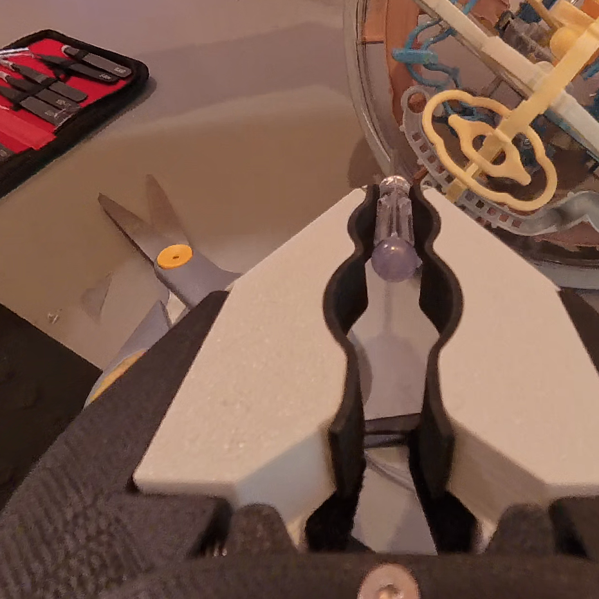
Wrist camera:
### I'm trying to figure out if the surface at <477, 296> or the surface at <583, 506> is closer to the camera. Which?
The surface at <583, 506>.

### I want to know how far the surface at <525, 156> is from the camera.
About 16.7 centimetres.

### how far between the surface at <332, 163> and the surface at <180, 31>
About 23.2 centimetres.

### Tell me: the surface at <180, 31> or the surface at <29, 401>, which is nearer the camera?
The surface at <29, 401>.

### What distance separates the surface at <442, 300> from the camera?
About 10.0 centimetres.

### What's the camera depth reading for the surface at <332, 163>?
About 29.9 centimetres.

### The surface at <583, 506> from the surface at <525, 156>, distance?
About 13.9 centimetres.

